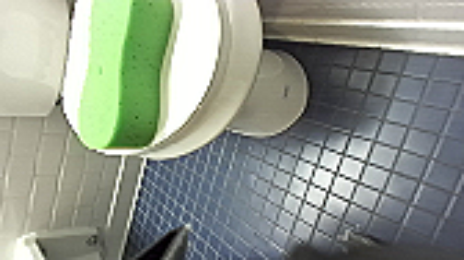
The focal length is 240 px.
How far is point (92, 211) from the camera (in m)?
1.049
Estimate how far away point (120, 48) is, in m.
0.293
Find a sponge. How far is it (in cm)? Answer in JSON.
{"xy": [131, 23], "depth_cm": 28.9}
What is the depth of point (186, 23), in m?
0.315
